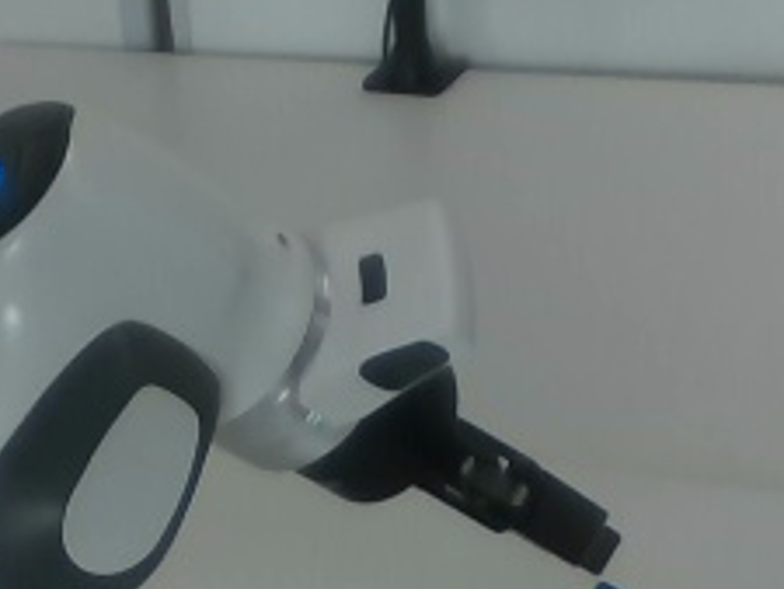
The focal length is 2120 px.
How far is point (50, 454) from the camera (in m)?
0.73
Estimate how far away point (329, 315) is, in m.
0.80
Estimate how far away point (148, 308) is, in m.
0.74
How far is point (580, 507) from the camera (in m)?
0.87
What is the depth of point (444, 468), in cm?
86.2
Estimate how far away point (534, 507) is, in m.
0.85
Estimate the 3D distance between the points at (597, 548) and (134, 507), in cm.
26.5
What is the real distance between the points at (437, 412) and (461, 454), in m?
0.02
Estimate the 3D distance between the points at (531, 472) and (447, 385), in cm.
4.9
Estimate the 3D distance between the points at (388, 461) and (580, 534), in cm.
9.6
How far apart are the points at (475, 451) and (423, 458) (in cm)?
2.6
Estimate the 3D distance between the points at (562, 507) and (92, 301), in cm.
24.2
